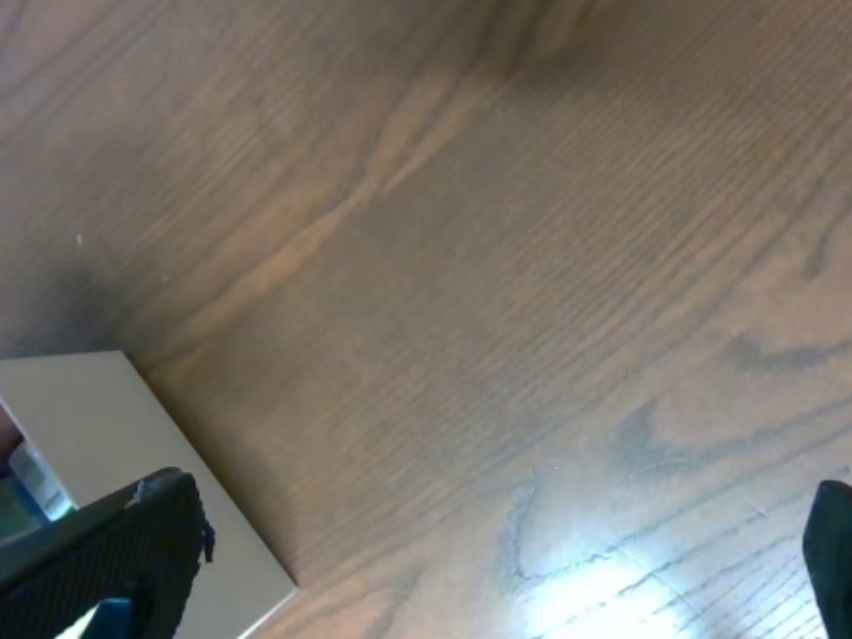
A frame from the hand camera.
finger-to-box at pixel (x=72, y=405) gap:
0.333 m
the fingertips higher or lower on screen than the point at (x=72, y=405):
lower
